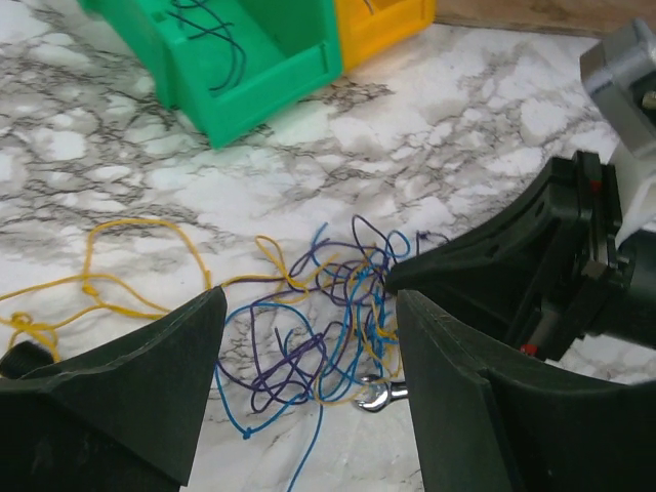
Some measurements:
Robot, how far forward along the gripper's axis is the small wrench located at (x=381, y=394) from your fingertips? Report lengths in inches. 0.7 inches in the pointing direction.
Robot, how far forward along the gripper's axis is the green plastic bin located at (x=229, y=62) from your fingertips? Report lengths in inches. 8.9 inches in the pointing direction.
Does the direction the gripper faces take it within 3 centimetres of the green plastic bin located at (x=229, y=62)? no
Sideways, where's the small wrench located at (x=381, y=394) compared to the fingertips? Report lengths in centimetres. About 4.1 centimetres to the right.
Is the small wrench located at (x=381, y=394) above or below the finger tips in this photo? In the photo, the small wrench located at (x=381, y=394) is below the finger tips.
